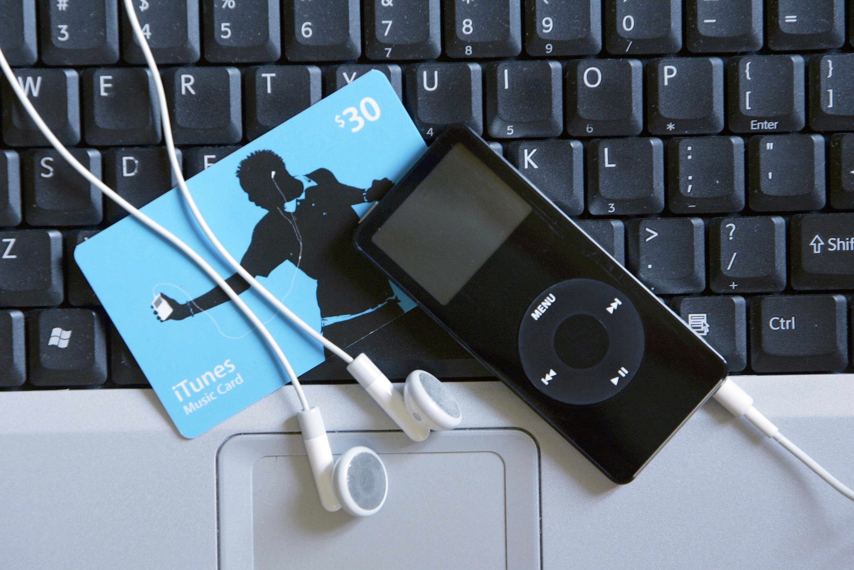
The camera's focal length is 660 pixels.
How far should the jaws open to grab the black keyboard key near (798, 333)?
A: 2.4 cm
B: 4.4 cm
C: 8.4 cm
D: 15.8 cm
A

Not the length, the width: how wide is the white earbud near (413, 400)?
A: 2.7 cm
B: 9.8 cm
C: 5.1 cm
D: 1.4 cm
D

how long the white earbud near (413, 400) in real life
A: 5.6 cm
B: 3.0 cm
B

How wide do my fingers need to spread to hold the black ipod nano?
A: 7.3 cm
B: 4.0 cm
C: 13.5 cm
B

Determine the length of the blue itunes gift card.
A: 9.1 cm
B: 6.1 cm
A

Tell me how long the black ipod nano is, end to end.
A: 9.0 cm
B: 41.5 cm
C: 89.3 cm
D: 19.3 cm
A

